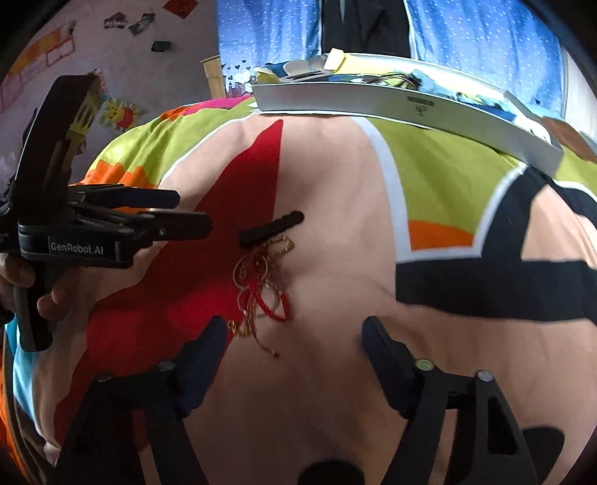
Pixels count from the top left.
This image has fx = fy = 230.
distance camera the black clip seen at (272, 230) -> around 0.19 m
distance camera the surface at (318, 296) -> around 0.16 m
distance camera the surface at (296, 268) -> around 0.17 m
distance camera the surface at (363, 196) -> around 0.17 m
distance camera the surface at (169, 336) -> around 0.14 m
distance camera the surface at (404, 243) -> around 0.15 m
